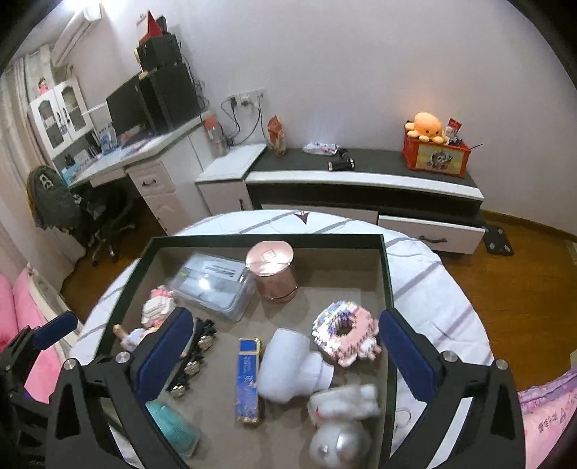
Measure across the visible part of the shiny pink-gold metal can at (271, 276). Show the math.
Real size ~ 6.2 cm
Opposite edges: (267, 241), (275, 302)
Apparent size = sqrt((275 - 267)**2 + (302 - 241)**2) = 62 px
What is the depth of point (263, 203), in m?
1.130
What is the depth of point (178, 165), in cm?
97.5
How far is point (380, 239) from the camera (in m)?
0.196
